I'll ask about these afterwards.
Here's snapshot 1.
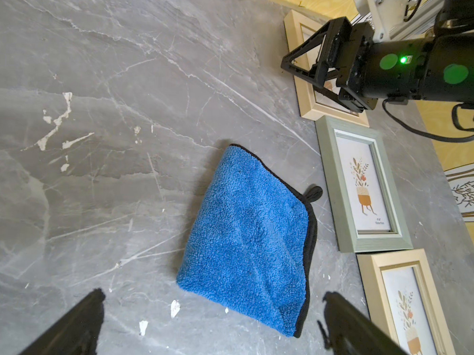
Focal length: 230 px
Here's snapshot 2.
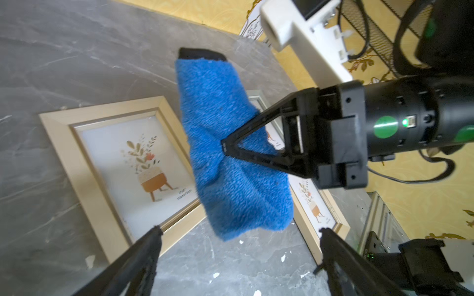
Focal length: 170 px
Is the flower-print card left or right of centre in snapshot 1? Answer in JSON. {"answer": "right"}
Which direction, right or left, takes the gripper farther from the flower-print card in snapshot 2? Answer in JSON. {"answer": "right"}
